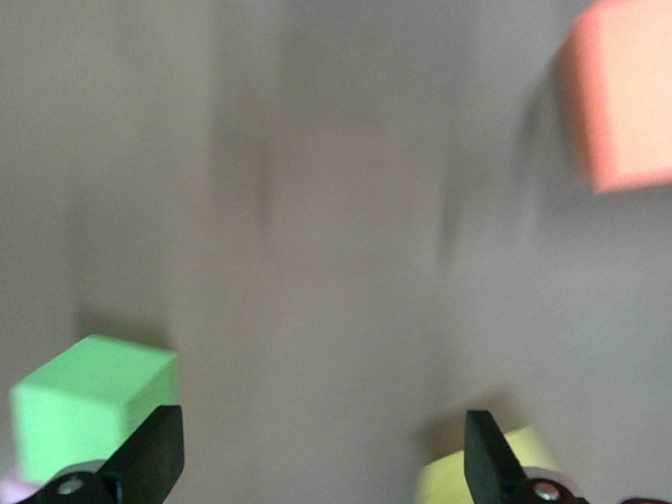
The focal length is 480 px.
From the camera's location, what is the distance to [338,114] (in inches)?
9.46

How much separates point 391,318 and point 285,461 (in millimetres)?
118

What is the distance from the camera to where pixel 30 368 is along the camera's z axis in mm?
344

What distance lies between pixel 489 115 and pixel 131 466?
195 millimetres

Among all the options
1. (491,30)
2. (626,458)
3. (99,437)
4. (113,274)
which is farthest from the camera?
(113,274)

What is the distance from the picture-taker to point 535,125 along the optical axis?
21.4 centimetres

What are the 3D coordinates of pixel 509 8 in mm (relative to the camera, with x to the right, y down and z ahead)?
(76, -108, 207)

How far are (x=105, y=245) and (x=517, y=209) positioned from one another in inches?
9.51

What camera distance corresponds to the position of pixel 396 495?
10.86 inches

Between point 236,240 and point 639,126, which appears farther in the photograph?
point 236,240

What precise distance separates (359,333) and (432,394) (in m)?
0.051

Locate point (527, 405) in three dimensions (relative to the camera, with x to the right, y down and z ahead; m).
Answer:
(0.099, 0.079, 0.242)

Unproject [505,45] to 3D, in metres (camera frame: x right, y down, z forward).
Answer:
(0.076, -0.093, 0.211)

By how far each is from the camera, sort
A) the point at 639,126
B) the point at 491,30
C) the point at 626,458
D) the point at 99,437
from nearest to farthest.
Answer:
the point at 639,126 → the point at 491,30 → the point at 626,458 → the point at 99,437

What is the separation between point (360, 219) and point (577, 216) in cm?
10.4

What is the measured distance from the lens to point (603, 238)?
0.215 m

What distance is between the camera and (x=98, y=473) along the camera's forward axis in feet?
0.380

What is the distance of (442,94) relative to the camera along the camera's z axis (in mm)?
223

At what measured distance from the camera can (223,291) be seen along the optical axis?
0.282 metres

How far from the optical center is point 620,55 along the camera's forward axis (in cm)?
14.9

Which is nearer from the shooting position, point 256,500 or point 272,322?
point 272,322

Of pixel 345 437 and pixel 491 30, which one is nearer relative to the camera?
pixel 491 30
